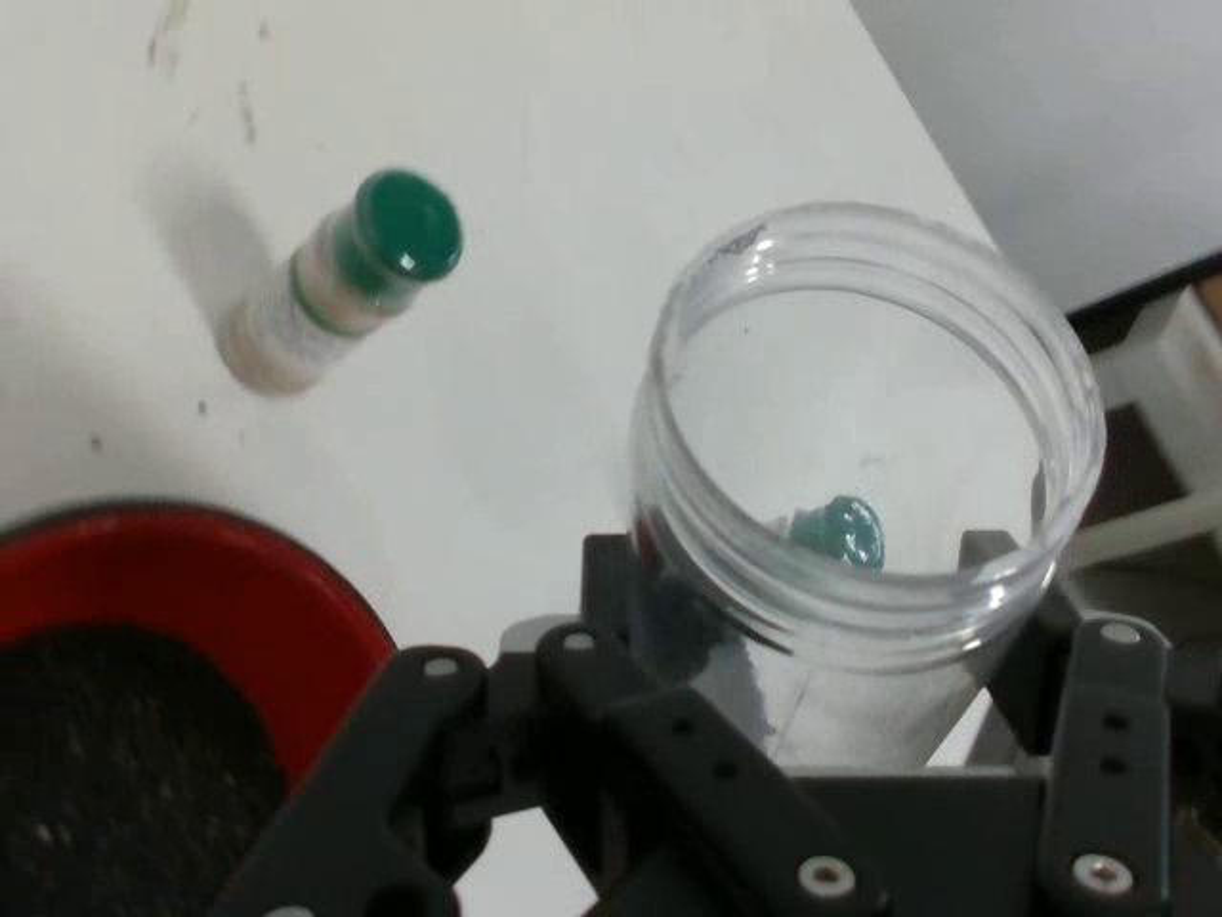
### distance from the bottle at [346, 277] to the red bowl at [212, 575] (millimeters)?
98

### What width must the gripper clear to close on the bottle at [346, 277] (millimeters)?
35

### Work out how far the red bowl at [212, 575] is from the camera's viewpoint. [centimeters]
34.2

